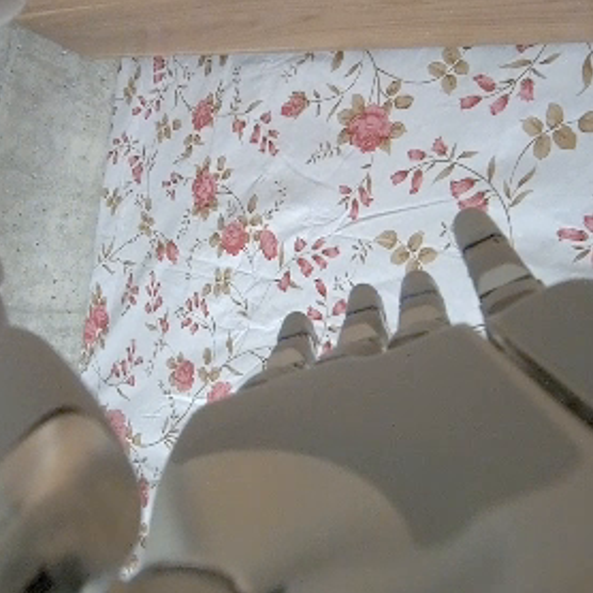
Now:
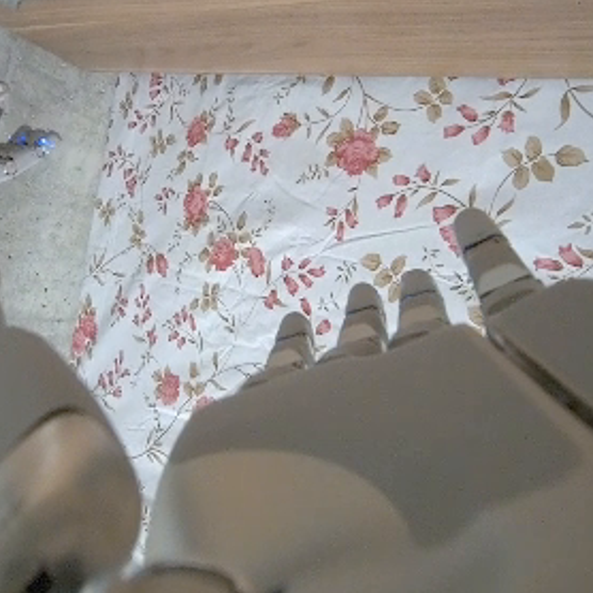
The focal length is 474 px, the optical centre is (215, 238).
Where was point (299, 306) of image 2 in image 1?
[314, 287]
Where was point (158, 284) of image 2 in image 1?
[169, 271]
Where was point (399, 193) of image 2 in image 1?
[415, 167]
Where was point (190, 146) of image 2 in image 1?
[197, 129]
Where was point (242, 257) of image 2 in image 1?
[253, 240]
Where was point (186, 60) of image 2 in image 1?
[190, 41]
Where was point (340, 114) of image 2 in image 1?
[351, 90]
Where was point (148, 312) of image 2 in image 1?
[159, 299]
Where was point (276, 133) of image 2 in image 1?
[285, 112]
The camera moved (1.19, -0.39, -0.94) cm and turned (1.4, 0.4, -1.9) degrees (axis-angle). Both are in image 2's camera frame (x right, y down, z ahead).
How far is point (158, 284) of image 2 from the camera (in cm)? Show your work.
In image 1: (169, 271)
Lens distortion: small
Corrected for the turn = (169, 271) rotated by (-1.4, -0.4, 1.9) degrees = (164, 281)
Disparity in x = 164 - 158 = 6 px, too small to triangulate
Depth by eye ≈ 82.5 cm
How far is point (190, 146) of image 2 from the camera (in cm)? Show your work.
In image 1: (197, 129)
Lens distortion: small, but non-square pixels can throw off triangulation
Depth by eye ≈ 81.9 cm
